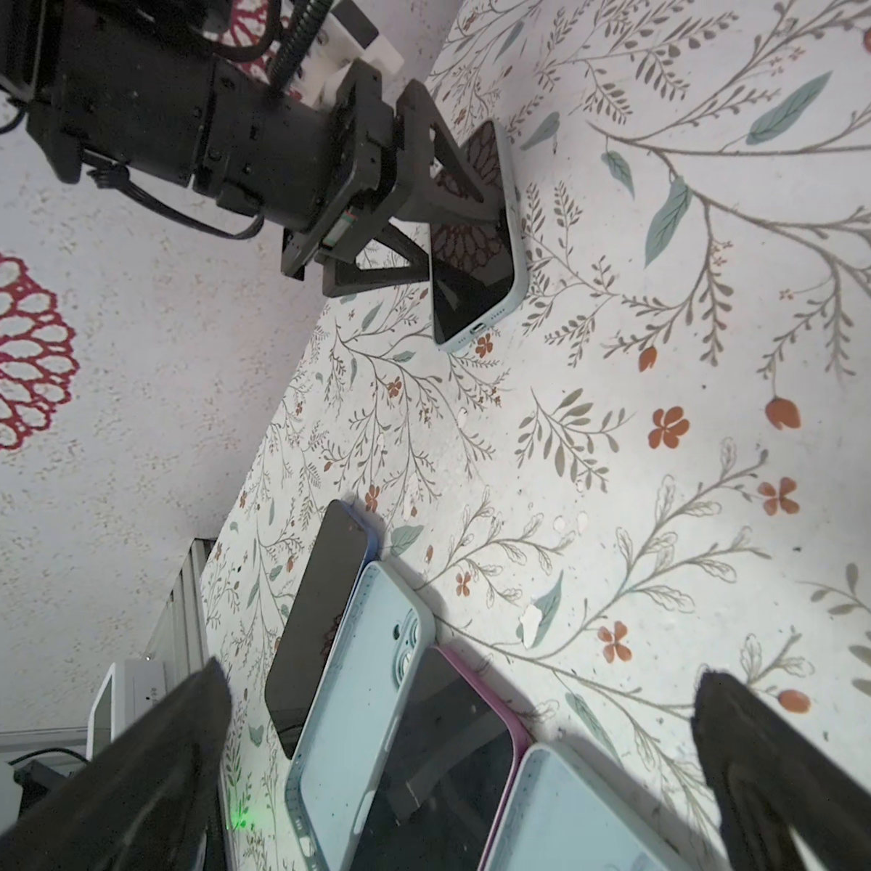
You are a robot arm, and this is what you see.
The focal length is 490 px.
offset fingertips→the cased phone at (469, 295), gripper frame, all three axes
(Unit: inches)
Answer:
right 0.3 in, up 0.7 in, forward 9.4 in
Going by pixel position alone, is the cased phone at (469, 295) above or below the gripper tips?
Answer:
above
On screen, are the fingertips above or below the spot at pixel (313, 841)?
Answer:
above
